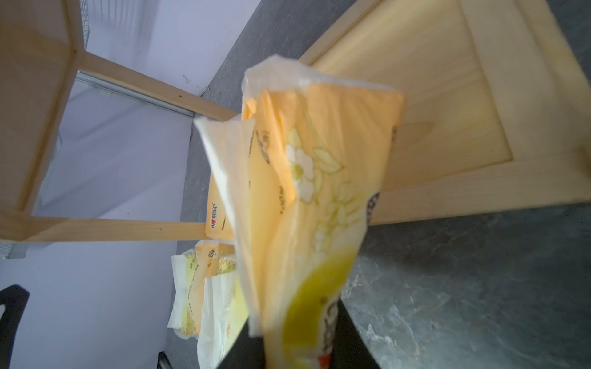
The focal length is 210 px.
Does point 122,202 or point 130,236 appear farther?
point 122,202

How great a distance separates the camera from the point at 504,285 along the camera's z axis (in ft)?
0.344

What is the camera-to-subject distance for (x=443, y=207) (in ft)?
0.422

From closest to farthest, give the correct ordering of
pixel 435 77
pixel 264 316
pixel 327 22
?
pixel 264 316
pixel 435 77
pixel 327 22

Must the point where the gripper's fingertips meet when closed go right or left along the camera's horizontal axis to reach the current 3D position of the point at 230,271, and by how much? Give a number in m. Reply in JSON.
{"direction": "left", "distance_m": 0.077}

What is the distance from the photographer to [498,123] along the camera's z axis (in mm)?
115

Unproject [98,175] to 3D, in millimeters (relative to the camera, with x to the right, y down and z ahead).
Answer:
(-552, -12, 578)

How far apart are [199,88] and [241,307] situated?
0.680 m

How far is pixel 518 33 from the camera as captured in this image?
0.373 ft

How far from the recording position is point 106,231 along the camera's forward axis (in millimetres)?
191

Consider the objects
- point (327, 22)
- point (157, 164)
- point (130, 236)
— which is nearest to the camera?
point (130, 236)

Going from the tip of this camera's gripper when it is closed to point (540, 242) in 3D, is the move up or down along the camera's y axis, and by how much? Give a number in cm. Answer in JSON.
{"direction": "up", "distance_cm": 2.3}

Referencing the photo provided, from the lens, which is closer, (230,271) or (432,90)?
(432,90)

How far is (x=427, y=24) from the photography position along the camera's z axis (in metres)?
0.153

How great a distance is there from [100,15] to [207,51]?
23.2 cm

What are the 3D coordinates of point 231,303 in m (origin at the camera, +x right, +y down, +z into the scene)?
(-0.066, 0.117, 0.211)

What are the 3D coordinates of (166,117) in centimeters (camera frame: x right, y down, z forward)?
(-45.0, -20.5, 72.0)

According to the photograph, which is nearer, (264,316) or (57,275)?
(264,316)

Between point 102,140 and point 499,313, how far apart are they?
84.7cm

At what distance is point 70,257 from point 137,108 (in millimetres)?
431

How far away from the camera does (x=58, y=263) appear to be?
49.7cm

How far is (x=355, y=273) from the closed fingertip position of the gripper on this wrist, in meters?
0.087

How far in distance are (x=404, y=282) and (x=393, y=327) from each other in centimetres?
3.0

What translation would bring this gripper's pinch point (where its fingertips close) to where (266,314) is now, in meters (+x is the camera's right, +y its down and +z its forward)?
(-0.009, -0.014, -0.034)

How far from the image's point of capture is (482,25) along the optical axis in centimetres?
12.7

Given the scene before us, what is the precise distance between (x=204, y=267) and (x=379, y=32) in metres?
0.330

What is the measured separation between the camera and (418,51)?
6.07 inches
